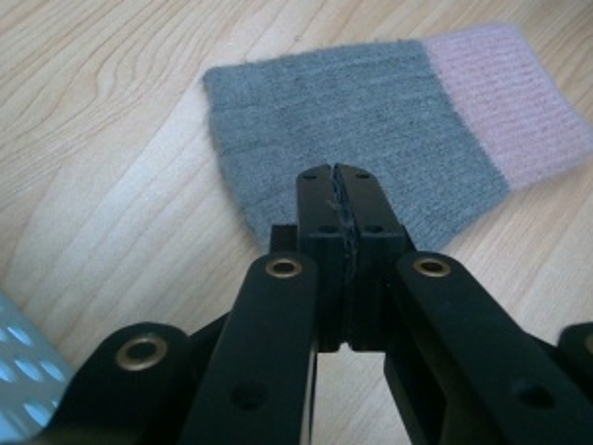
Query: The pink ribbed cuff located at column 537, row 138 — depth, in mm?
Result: 185 mm from the camera.
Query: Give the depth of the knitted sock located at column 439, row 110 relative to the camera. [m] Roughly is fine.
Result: The knitted sock located at column 439, row 110 sits about 0.19 m away.
